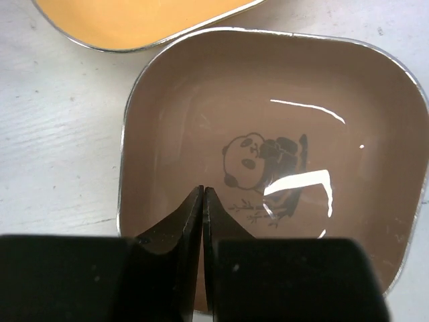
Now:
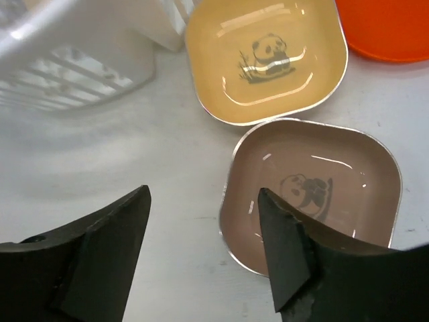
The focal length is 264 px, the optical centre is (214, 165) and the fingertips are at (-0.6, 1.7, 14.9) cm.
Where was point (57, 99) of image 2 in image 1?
out of view
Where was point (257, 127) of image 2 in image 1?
[165, 50]
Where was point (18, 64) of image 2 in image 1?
out of view
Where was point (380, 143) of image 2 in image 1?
[397, 62]
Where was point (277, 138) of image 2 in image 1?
[208, 69]
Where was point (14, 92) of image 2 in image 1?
out of view
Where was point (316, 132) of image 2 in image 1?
[277, 52]
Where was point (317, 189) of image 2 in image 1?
[283, 155]
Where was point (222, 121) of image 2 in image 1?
[96, 45]
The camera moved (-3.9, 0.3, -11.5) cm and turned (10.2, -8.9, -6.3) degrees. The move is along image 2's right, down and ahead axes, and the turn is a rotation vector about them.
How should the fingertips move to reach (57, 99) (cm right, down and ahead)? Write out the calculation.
In image 1: out of view, so can't triangulate
Depth ~ 28.6 cm
Right of the camera ~ -17.3 cm
Down from the camera ~ -7.2 cm
From the fingertips = (right, down, depth) - fingertips = (-17.3, -7.2, 28.6) - (-0.6, 1.7, 14.9) = (-16.7, -8.9, 13.7) cm
Between the fingers? no
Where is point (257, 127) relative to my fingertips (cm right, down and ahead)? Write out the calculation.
In image 1: (165, 50)
Lens distortion: small
With the camera's turn undone = (165, 50) rotated by (-10.2, 8.9, 6.3) degrees = (218, 101)
Parallax in x = 218 - 257 = -39 px
Pixels from centre = 218 - 214 = 4 px
Depth = (focal length * move right - pixels from centre * move ahead) / parallax = (264 * (-3.9) - 4 * (-11.5)) / (-39) = (-1029.6 - (-46)) / (-39) = -983.6 / (-39) = 25.2 cm
Right of the camera = (x - centre x) * depth / focal length = (257 - 214) * 25.2 / 264 = 4.1 cm
Down from the camera = (y - centre y) * depth / focal length = (127 - 165) * 25.2 / 264 = -3.6 cm
From the fingertips = (right, down, depth) - fingertips = (4.1, -3.6, 25.2) - (-0.6, 1.7, 14.9) = (4.7, -5.3, 10.3) cm
Between the fingers? no
